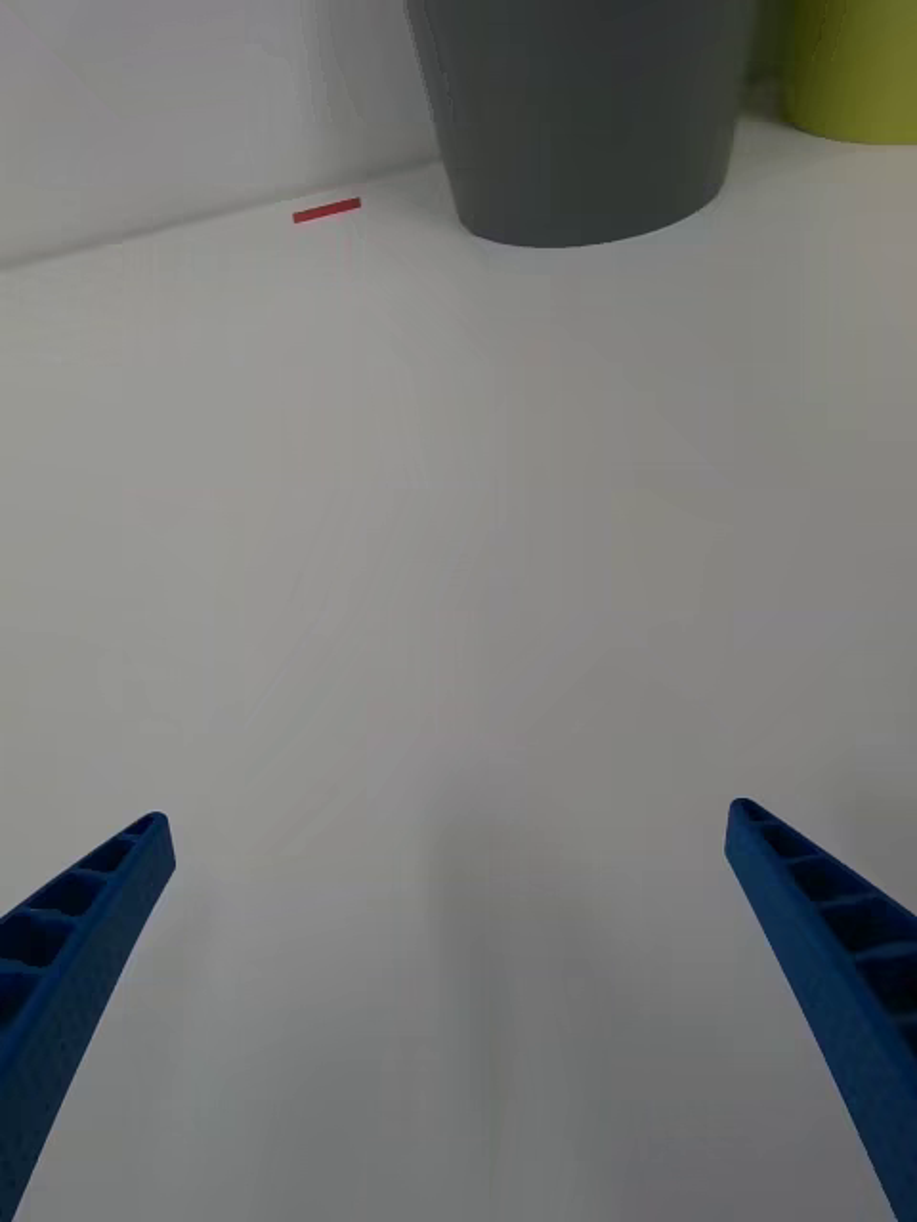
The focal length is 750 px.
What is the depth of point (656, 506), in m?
0.255
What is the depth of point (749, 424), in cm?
27.6
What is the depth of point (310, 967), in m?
0.174
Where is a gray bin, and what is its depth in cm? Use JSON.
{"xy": [574, 115], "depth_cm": 35.0}
